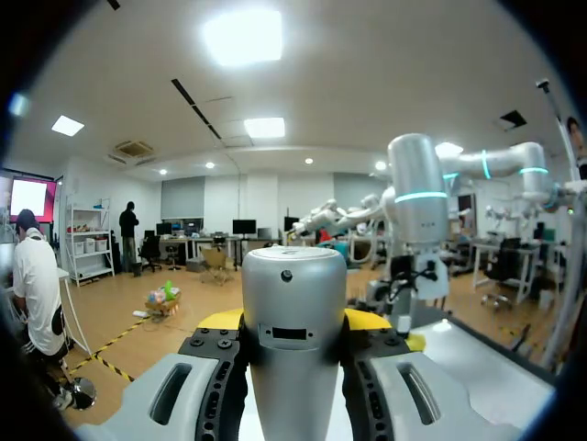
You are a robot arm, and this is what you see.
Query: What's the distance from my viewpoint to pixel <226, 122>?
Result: Approx. 2.55 metres
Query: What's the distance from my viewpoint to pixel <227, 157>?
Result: Approx. 3.79 metres
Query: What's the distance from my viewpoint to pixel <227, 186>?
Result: Approx. 4.71 metres
